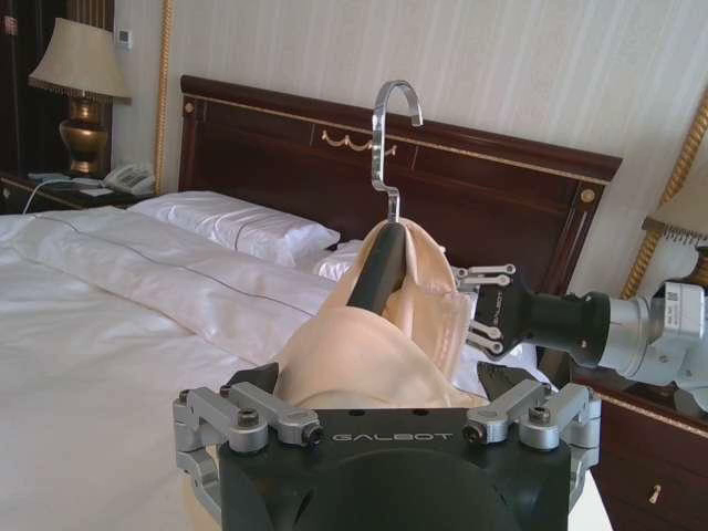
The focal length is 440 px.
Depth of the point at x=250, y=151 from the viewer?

Looks like 2.07m.

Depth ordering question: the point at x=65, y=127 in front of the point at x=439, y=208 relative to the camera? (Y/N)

N

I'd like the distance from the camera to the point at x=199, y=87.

Close to 2.09m.

